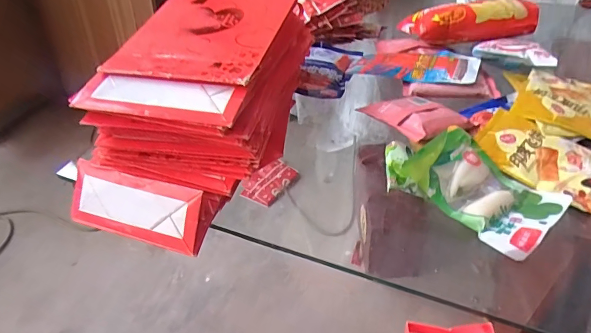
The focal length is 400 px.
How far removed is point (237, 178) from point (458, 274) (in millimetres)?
648

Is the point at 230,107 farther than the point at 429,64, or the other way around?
the point at 429,64

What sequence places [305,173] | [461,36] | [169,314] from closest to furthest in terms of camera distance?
1. [461,36]
2. [169,314]
3. [305,173]

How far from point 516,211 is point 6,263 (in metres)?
1.181

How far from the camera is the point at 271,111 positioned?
477 mm

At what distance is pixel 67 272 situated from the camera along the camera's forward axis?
3.292 ft

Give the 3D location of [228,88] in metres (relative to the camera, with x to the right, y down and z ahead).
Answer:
(-0.073, -0.085, 0.434)

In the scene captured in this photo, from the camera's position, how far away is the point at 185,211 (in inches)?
17.73

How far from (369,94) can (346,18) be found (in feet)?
1.186

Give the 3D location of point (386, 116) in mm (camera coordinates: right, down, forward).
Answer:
(119, -65, 520)

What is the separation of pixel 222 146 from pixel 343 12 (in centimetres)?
41.8

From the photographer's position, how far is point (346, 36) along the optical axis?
762 millimetres

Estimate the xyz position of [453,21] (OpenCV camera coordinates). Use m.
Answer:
(0.262, -0.241, 0.661)

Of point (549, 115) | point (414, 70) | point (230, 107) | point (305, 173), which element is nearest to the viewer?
point (230, 107)

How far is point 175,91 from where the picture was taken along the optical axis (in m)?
0.435

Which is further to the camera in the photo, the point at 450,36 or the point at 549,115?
the point at 450,36

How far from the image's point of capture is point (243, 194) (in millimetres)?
1096

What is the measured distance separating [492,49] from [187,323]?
802mm

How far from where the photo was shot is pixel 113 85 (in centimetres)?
44.0

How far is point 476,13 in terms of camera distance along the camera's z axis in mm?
664

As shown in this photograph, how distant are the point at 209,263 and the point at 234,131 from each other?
64.1 cm

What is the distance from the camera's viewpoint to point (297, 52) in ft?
1.844

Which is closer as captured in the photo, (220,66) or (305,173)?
(220,66)
